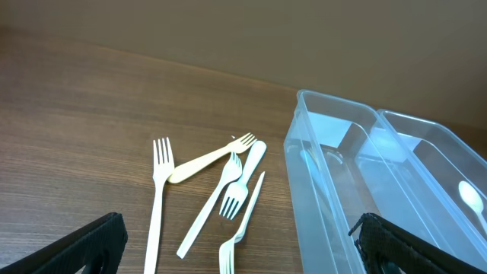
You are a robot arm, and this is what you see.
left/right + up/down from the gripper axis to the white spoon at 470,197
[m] 0.342m to the right, 0.170m down
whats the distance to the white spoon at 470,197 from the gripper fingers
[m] ~0.441m
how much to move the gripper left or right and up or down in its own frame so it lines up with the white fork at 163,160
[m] 0.103m to the left, 0.095m down
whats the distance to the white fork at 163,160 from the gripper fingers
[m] ~0.246m
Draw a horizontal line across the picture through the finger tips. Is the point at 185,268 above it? no
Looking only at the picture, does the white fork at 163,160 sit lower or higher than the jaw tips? higher
